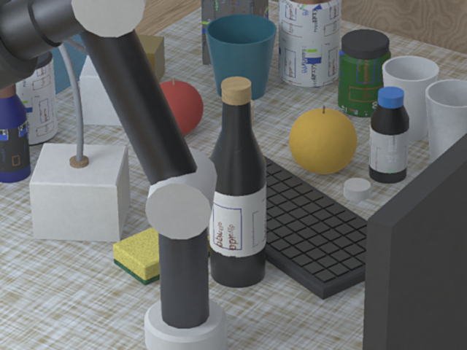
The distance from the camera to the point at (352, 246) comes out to 1.80 m.
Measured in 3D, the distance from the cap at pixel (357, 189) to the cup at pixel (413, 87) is 0.16 m.
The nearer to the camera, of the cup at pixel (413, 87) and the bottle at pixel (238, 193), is the bottle.
